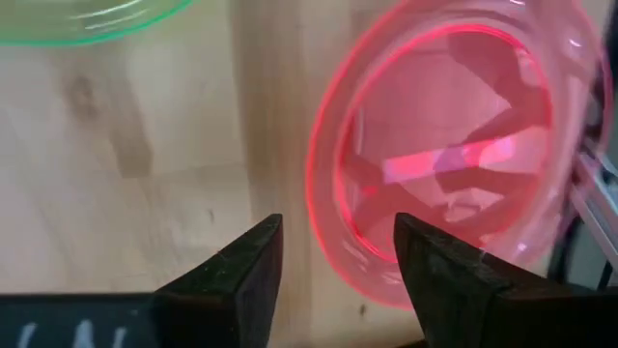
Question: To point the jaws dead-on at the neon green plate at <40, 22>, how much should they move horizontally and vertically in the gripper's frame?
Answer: left: 9.6 centimeters, up: 6.8 centimeters

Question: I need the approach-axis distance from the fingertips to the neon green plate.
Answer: about 1.1 centimeters

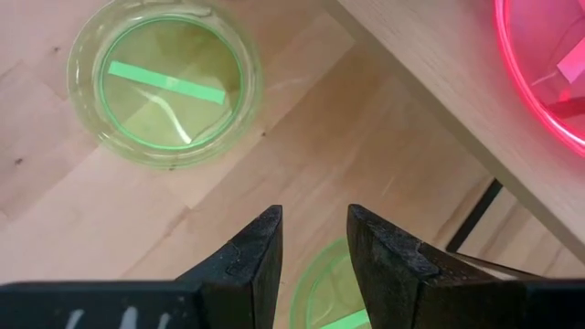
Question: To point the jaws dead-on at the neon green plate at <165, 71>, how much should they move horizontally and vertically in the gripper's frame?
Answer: left: 12.5 centimeters, up: 4.6 centimeters

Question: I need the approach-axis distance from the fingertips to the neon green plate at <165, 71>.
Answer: about 17.7 centimeters

